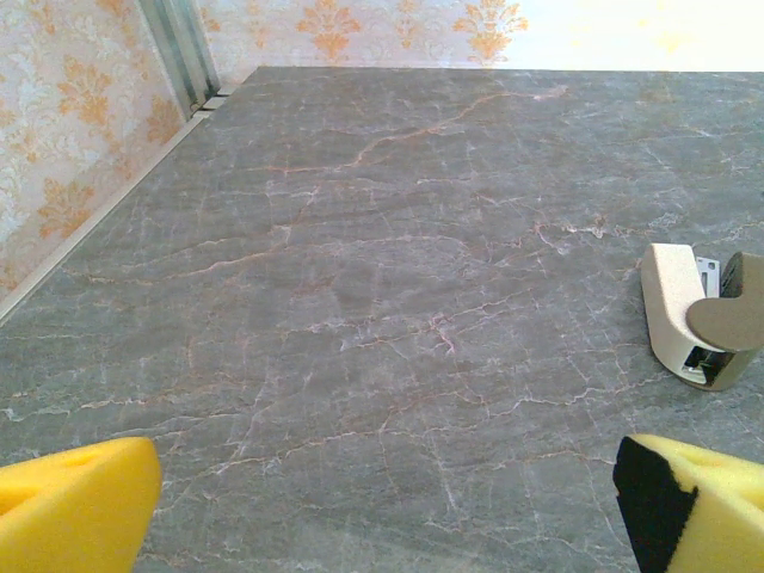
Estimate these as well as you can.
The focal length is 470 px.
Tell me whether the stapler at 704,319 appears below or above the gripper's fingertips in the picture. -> Above.
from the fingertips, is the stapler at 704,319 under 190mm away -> Yes.
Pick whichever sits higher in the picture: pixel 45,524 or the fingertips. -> The fingertips.
